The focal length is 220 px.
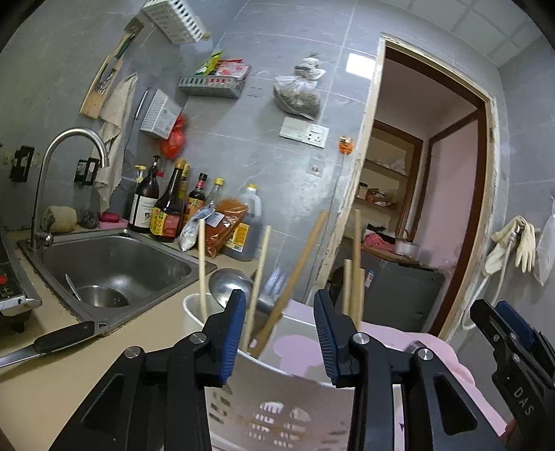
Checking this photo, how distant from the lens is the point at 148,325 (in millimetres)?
250

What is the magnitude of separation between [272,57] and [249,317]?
3.344ft

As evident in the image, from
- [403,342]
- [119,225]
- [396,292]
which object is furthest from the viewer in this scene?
[396,292]

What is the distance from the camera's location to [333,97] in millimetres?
763

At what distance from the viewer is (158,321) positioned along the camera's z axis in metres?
0.267

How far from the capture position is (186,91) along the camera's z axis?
0.773 meters

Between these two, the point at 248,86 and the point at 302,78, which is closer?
the point at 302,78

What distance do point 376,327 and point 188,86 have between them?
3.369ft

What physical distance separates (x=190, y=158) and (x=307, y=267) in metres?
0.633

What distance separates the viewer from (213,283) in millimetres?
181

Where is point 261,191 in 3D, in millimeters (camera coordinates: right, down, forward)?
(-59, -124, 804)

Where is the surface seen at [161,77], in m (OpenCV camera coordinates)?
(-0.424, -0.555, 0.608)

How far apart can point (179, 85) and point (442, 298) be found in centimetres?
175.9

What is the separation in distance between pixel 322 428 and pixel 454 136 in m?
2.033

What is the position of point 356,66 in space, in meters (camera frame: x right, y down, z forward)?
(0.340, -0.694, 0.744)

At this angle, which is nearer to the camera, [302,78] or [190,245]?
[190,245]

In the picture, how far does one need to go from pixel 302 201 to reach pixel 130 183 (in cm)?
62.5

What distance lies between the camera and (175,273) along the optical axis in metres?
0.563

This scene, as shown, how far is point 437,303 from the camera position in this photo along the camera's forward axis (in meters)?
1.068

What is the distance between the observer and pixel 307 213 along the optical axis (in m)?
0.793

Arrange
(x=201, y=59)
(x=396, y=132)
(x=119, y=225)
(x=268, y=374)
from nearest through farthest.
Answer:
1. (x=268, y=374)
2. (x=119, y=225)
3. (x=201, y=59)
4. (x=396, y=132)

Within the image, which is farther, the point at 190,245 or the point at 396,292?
the point at 396,292

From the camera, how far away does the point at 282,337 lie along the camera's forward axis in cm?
17.6
